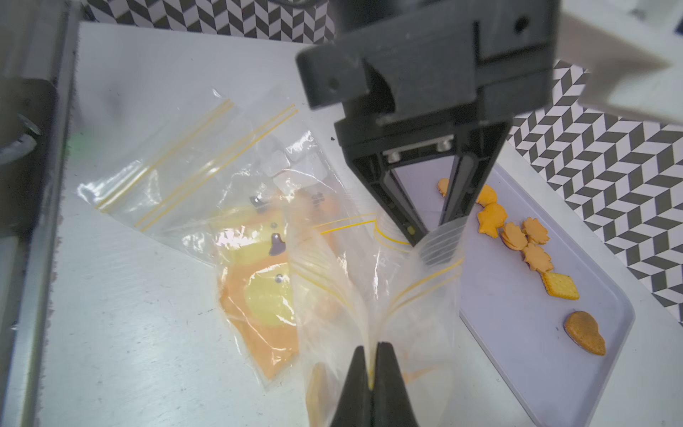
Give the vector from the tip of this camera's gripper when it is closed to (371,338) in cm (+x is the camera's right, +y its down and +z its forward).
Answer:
(0.3, -0.8, -0.1)

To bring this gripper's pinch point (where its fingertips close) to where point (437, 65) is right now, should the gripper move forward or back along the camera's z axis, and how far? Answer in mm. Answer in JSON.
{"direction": "back", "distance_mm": 27}

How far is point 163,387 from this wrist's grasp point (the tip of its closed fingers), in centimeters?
17.5

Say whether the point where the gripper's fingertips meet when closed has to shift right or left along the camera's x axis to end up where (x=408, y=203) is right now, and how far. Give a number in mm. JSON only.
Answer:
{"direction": "right", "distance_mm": 29}

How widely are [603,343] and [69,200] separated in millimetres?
597

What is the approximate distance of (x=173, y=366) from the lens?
7.14 inches

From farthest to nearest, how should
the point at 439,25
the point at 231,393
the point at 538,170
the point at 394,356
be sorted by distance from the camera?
the point at 538,170, the point at 231,393, the point at 394,356, the point at 439,25

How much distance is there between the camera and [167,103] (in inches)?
12.50

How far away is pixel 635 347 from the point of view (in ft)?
1.033

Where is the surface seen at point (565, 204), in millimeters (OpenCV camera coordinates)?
(422, -29, 472)

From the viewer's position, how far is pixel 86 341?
0.176m

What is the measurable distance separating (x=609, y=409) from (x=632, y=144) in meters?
0.382

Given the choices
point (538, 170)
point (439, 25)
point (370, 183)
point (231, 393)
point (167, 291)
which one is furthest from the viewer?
point (538, 170)

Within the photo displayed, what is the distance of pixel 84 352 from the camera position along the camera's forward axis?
17.2 cm

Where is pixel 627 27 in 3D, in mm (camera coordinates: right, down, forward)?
(89, -59, 78)

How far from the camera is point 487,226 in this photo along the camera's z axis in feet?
1.153

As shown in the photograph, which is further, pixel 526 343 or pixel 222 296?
pixel 526 343

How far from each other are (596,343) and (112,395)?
47.9 cm

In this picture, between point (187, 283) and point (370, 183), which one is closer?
point (370, 183)

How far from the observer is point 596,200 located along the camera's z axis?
439 mm

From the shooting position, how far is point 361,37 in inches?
2.63

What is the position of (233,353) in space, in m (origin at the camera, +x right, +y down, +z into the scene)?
(-0.097, 0.102, 0.196)

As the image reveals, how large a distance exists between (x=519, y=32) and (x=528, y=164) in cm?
57.9

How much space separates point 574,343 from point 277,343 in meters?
0.353

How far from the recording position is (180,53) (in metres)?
0.389

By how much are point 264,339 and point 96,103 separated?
0.334 meters

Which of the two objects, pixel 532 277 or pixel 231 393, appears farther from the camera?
pixel 532 277
